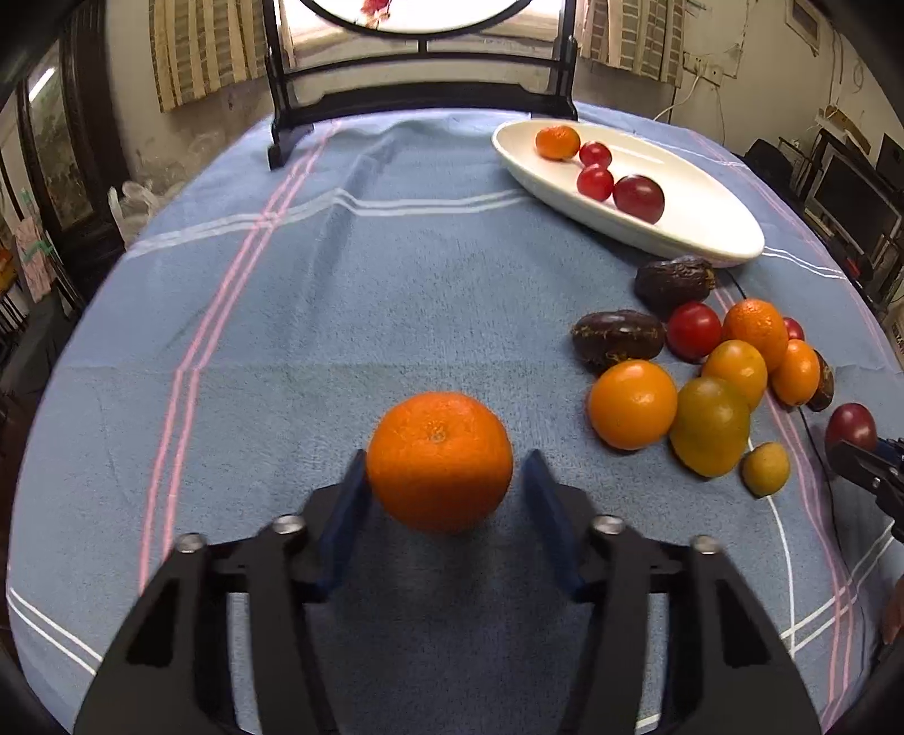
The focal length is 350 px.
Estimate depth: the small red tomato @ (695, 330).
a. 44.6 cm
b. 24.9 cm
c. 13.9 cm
c. 13.9 cm
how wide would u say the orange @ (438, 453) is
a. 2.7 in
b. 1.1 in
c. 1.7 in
c. 1.7 in
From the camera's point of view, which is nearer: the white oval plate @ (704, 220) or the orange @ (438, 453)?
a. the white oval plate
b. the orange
b. the orange
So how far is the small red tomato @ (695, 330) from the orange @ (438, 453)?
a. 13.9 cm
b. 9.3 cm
a. 13.9 cm
